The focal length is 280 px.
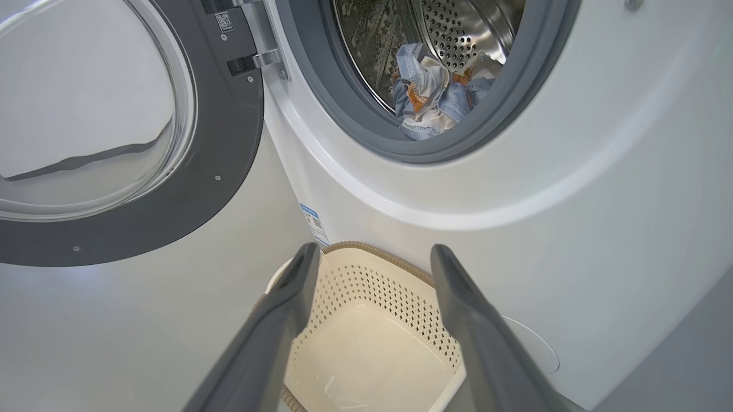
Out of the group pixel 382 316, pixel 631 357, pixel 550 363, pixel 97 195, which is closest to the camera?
pixel 631 357

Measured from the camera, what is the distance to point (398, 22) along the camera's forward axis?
49.9 cm

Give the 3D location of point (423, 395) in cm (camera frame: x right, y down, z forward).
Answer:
(7.5, 25.0, 36.3)

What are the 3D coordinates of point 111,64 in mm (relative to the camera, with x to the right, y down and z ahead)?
(-290, -161, 305)

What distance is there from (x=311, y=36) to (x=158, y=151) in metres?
0.253

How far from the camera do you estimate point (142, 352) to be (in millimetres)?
503

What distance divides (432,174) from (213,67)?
1.009ft

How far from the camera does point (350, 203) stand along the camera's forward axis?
0.428 metres

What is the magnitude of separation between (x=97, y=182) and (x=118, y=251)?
0.123 meters

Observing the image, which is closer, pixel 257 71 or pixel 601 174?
pixel 601 174

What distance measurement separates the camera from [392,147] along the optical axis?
1.073ft

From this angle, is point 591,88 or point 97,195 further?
point 97,195

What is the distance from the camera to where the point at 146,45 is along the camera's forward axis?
31.3 centimetres

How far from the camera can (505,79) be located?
20.0 centimetres

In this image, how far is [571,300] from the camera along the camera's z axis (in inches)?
9.28

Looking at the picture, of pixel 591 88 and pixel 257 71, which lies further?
pixel 257 71

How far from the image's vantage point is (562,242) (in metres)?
0.215

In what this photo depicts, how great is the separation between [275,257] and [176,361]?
26.1 cm

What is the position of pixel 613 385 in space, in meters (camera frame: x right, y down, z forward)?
(0.228, 0.167, 0.246)

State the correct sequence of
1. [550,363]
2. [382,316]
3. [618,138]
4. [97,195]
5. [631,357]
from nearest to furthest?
[618,138]
[631,357]
[550,363]
[97,195]
[382,316]

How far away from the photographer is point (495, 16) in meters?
0.460

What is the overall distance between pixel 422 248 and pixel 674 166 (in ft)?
0.806

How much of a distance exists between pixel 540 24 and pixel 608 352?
0.269m
